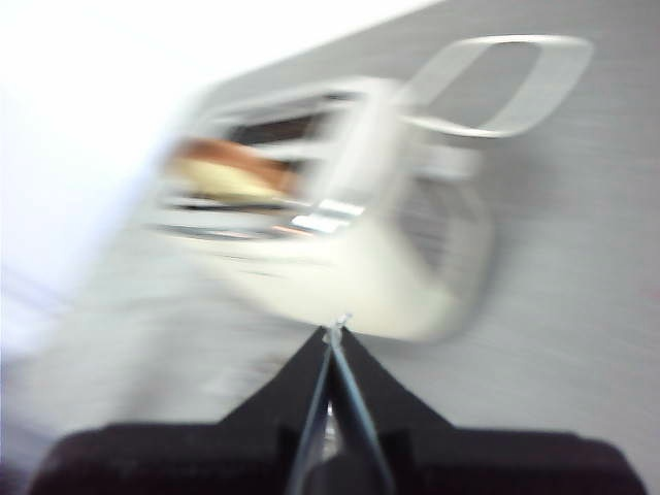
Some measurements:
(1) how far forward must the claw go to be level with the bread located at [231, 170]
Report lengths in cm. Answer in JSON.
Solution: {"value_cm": 22.6}
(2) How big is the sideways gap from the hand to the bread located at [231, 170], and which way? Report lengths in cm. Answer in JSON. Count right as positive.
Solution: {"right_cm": -7.8}
